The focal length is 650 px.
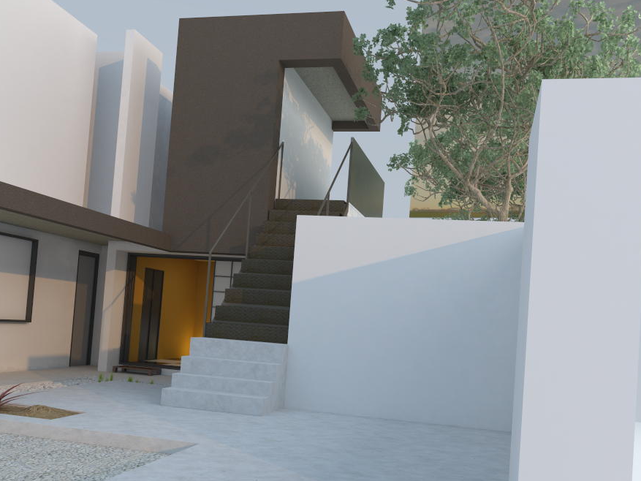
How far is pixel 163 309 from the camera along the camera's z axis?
41.0 feet

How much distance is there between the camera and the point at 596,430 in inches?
111

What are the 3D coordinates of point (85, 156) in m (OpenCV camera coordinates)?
(-4.06, -1.43, 11.44)

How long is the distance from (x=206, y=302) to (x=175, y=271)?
5254 mm

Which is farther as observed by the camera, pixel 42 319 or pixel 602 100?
pixel 42 319

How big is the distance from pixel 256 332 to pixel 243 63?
4.74 metres

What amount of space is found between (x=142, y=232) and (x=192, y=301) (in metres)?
4.41

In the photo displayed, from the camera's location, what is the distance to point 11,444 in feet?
16.5

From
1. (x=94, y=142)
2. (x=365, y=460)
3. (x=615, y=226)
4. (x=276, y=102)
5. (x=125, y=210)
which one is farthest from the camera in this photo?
(x=94, y=142)

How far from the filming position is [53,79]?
10626 millimetres

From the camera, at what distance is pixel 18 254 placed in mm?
9829

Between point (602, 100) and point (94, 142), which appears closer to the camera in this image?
point (602, 100)

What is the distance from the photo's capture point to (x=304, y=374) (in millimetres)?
7310

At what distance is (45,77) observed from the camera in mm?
10439

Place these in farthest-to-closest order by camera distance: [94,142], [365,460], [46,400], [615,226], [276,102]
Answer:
[94,142] > [276,102] > [46,400] > [365,460] > [615,226]

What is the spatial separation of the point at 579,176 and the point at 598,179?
84 millimetres

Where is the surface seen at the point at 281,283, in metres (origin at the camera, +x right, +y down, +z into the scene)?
(-0.51, 0.58, 8.50)

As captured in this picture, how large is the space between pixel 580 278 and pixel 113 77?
11.1 metres

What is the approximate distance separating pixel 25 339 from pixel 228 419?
5.27 m

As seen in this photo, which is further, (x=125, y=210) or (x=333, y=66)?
(x=125, y=210)

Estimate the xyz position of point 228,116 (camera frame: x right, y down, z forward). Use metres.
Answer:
(-1.44, -1.93, 10.37)

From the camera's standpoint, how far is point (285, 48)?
10.3 meters

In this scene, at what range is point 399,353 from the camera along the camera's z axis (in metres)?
7.07
